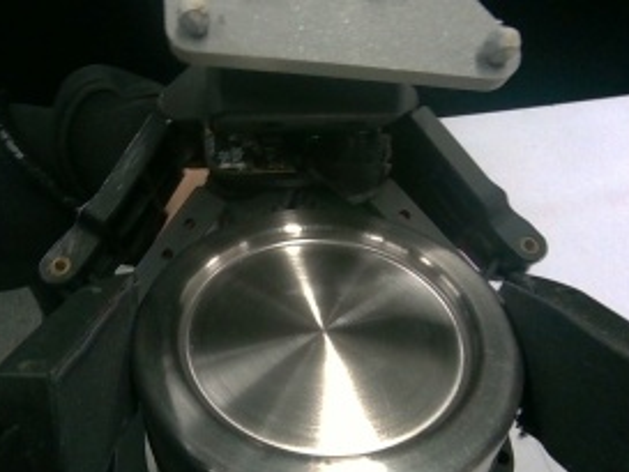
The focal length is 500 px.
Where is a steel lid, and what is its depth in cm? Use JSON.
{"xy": [328, 371], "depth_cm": 8.1}
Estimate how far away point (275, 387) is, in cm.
7.9
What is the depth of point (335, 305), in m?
0.089
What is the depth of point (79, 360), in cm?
7.0
